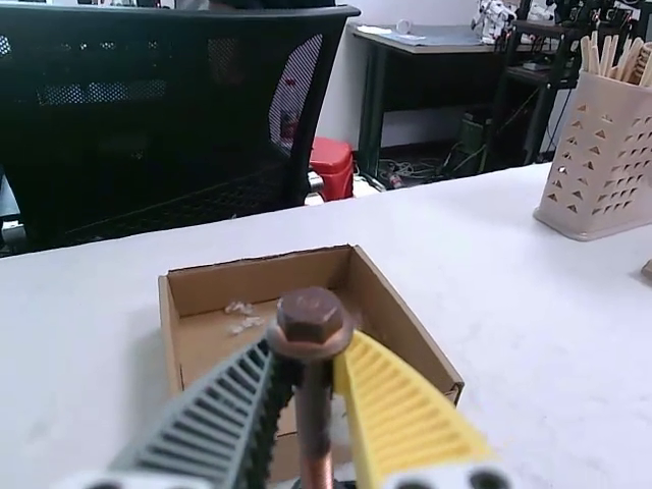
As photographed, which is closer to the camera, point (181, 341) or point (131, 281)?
point (181, 341)

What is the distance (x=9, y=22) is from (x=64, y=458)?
48.6 cm

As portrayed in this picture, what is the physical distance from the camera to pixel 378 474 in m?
0.080

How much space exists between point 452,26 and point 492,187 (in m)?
1.857

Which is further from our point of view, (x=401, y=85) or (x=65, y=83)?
(x=401, y=85)

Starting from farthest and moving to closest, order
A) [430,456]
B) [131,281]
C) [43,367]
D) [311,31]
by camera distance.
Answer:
[311,31] → [131,281] → [43,367] → [430,456]

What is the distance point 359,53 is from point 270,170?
5.239 feet

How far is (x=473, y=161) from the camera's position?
2.136 metres

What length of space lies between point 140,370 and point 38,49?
430 mm

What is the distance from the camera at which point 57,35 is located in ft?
1.736

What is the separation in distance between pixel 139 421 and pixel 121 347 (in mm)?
72

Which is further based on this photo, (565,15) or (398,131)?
(398,131)

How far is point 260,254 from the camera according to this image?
0.447 m

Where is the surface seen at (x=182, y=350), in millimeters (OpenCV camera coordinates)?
(-104, 76, 332)

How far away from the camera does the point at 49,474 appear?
25.2 cm

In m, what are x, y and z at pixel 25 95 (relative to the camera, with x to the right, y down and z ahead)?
(-0.365, -0.182, 0.557)

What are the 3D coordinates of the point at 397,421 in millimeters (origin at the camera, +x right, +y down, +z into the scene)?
(14, 34, 88)

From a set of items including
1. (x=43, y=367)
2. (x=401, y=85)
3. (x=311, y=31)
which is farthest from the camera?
(x=401, y=85)

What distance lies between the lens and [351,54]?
2139 millimetres

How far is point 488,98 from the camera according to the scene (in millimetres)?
2320

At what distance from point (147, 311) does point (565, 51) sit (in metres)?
1.758

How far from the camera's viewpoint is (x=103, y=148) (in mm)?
636

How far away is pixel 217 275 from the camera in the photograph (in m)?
0.357
